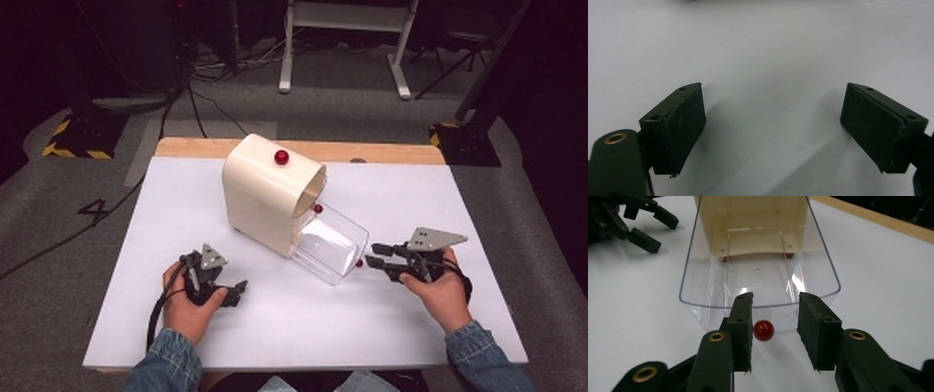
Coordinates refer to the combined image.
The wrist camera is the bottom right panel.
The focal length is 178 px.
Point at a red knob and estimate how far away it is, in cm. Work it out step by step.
Pixel: (763, 331)
Edges: (764, 320), (764, 340)
Span in pixels = 340 - 320 = 20 px
Actual span ~ 1.4 cm
Depth = focal length * actual span / span in pixels = 178 * 1.4 / 20 = 12.5 cm
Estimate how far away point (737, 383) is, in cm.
14.5
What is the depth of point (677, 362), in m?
0.158
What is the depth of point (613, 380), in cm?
14.8
